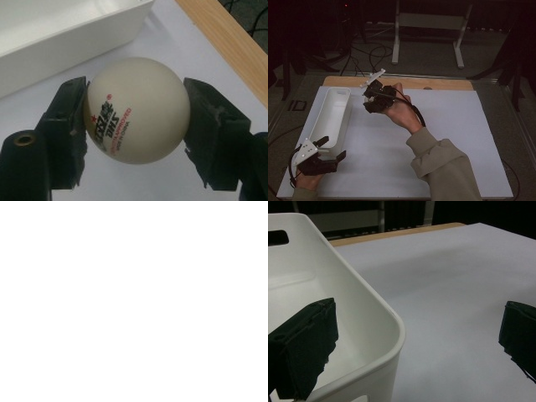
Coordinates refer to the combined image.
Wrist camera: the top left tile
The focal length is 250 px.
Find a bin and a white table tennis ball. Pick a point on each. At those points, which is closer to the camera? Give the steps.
Bin: pixel (11, 68), depth ≈ 24.4 cm
White table tennis ball: pixel (136, 112), depth ≈ 8.0 cm
Comparison: 8.0 < 24.4
Closer to the camera: white table tennis ball
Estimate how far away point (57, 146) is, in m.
0.075
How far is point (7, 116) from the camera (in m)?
0.292
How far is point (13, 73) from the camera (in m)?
0.254
